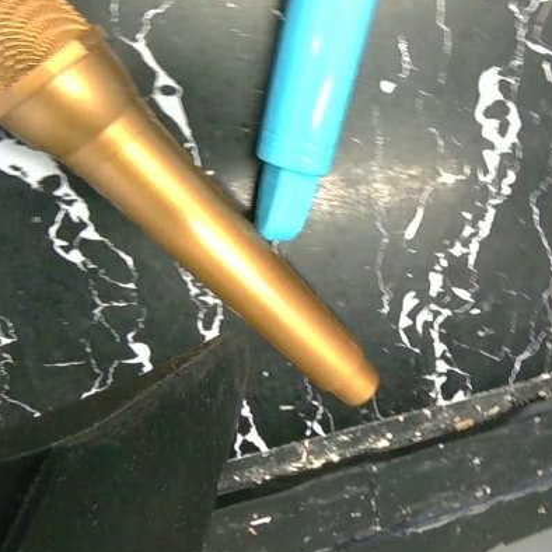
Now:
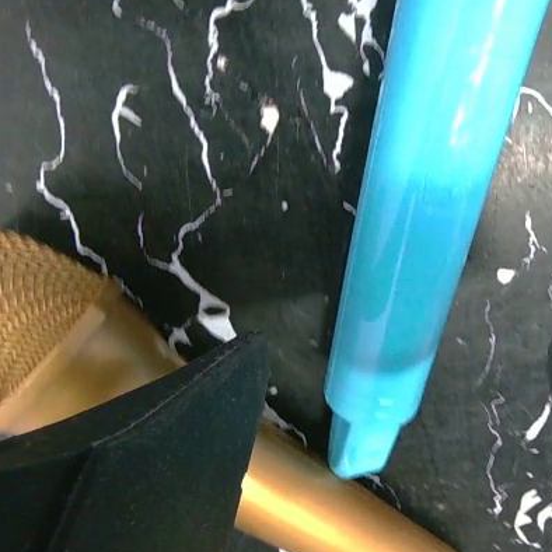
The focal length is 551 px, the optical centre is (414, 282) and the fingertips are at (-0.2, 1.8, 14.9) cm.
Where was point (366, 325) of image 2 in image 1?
[295, 78]
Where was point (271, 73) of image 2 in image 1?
out of view
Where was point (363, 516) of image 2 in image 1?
[284, 275]
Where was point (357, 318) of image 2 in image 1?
[288, 74]
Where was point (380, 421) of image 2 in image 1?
[304, 165]
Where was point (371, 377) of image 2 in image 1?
[298, 122]
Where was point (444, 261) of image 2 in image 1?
[351, 41]
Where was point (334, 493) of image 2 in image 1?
[261, 250]
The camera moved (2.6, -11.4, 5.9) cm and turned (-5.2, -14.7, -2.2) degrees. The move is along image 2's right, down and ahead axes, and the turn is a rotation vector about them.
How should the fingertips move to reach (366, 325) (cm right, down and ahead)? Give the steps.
In image 1: (295, 78)
Lens distortion: small
With the camera's turn undone = (295, 78) rotated by (5.2, 14.7, 2.2) degrees = (445, 22)
Shift in y = 22 - 325 = -303 px
Pixels from centre = 22 - 282 = -260 px
Depth = (focal length * move down - pixels from centre * move ahead) / shift = (551 * (-11.4) - (-260) * 5.9) / (-303) = (-6281.4 - (-1534)) / (-303) = -4747.4 / (-303) = 15.7 cm
Right of the camera = (x - centre x) * depth / focal length = (366 - 414) * 15.7 / 551 = -1.4 cm
Down from the camera = (y - centre y) * depth / focal length = (325 - 282) * 15.7 / 551 = 1.2 cm
Offset = (right, down, depth) - fingertips = (-1.4, 1.2, 15.7) - (-0.2, 1.8, 14.9) = (-1.2, -0.6, 0.8) cm
Between the fingers? maybe
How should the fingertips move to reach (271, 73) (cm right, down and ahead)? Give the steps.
In image 1: out of view, so can't triangulate
Estimated depth ~ 14.8 cm
Right of the camera = (x - centre x) * depth / focal length = (271 - 414) * 14.8 / 551 = -3.8 cm
Down from the camera = (y - centre y) * depth / focal length = (73 - 282) * 14.8 / 551 = -5.6 cm
Offset = (right, down, depth) - fingertips = (-3.8, -5.6, 14.8) - (-0.2, 1.8, 14.9) = (-3.6, -7.4, -0.1) cm
Between the fingers? no
